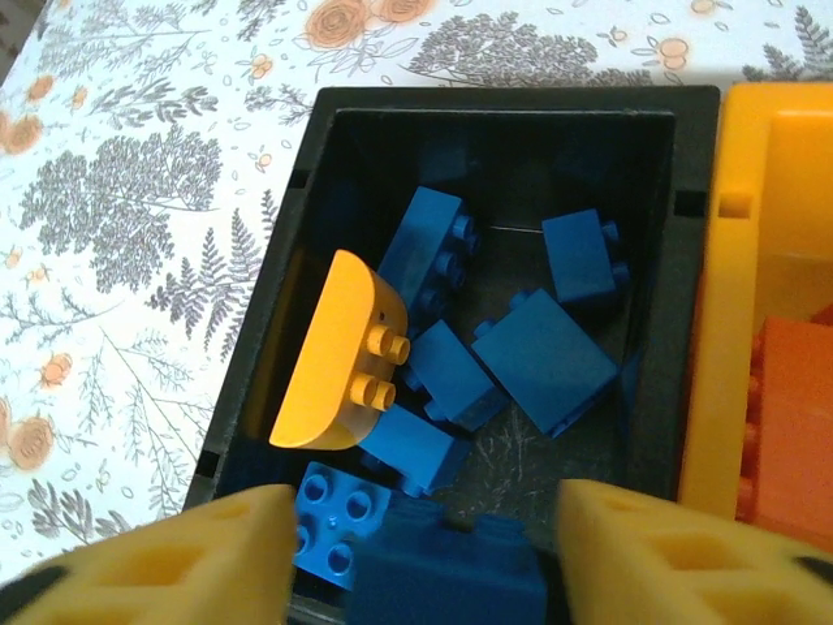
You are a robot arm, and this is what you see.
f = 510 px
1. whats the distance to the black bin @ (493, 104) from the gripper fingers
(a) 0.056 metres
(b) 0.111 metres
b
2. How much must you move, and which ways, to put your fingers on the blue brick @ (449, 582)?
0.004 metres right / 0.005 metres down / 0.012 metres back
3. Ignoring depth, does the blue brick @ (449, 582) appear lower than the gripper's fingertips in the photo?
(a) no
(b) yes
b
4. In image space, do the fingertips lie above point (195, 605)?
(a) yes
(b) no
a
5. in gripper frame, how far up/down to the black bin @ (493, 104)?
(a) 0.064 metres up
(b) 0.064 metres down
a
